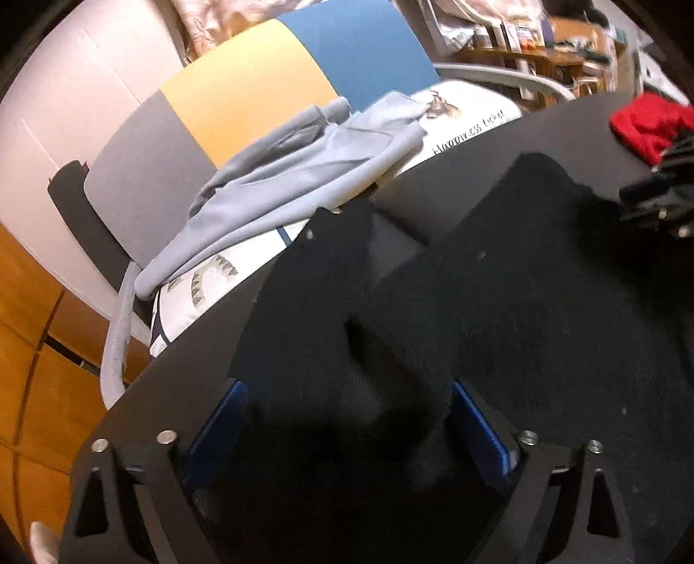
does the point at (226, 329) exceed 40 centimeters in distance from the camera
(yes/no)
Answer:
no
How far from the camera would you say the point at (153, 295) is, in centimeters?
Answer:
52.1 centimeters
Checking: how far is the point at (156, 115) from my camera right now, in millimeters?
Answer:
428 millimeters
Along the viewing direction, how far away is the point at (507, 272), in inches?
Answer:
6.3 inches
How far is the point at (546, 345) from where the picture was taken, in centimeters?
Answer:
12.7 centimeters
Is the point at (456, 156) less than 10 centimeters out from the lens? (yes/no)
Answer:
no
